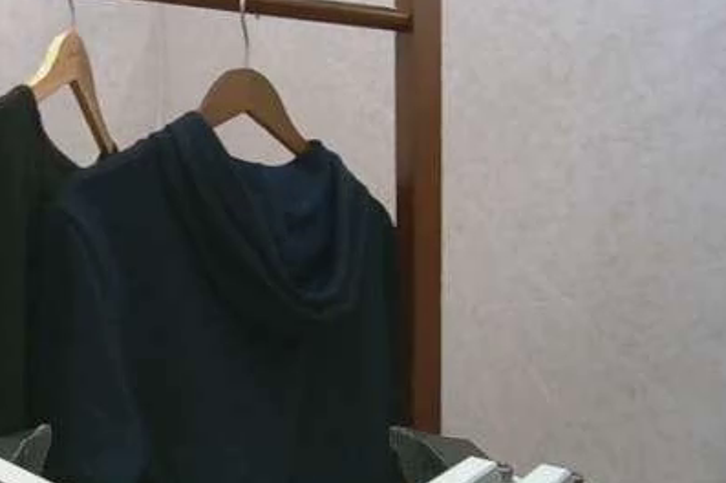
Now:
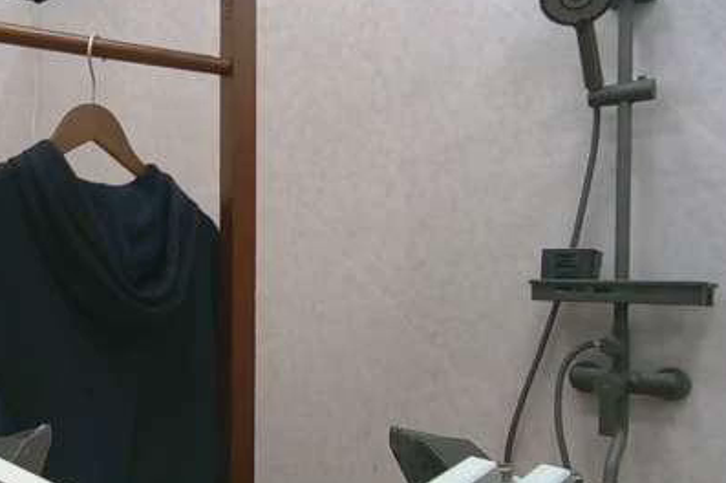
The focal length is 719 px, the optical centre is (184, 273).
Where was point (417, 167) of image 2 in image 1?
[607, 146]
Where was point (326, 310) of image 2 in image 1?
[490, 313]
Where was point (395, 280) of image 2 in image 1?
[579, 279]
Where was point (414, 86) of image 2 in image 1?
[602, 51]
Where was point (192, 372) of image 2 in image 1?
[363, 390]
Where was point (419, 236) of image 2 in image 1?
[610, 228]
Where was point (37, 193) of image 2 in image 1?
[183, 172]
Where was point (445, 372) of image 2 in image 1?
[645, 388]
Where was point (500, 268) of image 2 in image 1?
[721, 264]
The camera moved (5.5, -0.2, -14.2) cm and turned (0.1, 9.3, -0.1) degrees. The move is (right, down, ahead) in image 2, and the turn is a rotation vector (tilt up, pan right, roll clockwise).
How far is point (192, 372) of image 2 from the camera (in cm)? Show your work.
In image 1: (363, 390)
Lens distortion: small
Without the rotation = (363, 390) rotated by (-0.1, -9.3, 0.1) degrees = (243, 388)
Parallax in x = 243 - 192 = 51 px
Pixels from centre = 243 - 184 = 59 px
Depth = (focal length · move right - pixels from centre · move ahead) / parallax = (719 · 5.5 - 59 · (-14.2)) / 51 = (3954.5 - (-837.8)) / 51 = 4792.3 / 51 = 94.0 cm
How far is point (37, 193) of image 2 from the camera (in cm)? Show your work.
In image 1: (183, 172)
Lens distortion: small
Without the rotation = (183, 172) rotated by (-0.1, -9.3, 0.1) degrees = (65, 172)
Parallax in x = 65 - 37 = 28 px
Pixels from centre = 65 - 184 = -119 px
Depth = (focal length · move right - pixels from centre · move ahead) / parallax = (719 · 5.5 - (-119) · (-14.2)) / 28 = (3954.5 - 1689.8) / 28 = 2264.7 / 28 = 80.9 cm
